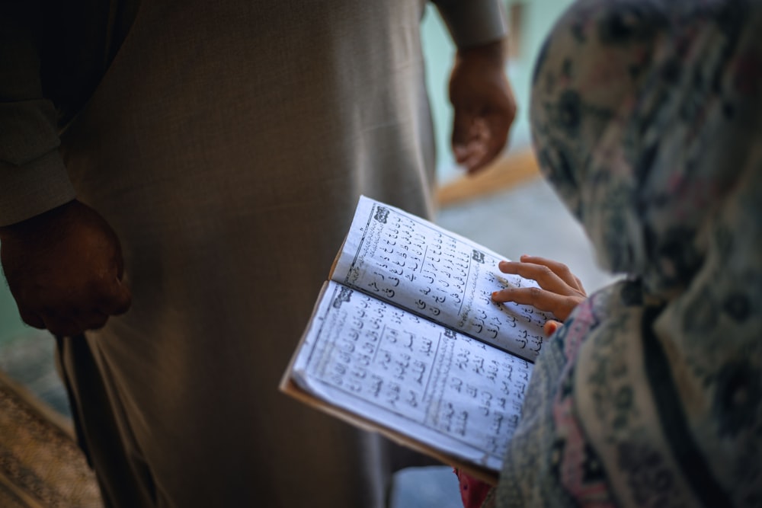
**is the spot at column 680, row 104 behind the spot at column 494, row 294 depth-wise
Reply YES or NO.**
NO.

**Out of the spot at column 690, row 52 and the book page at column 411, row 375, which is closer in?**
spot at column 690, row 52

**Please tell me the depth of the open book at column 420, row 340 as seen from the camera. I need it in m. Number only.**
0.676

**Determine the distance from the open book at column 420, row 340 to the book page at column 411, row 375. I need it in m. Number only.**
0.041

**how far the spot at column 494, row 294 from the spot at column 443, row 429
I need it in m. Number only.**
0.167

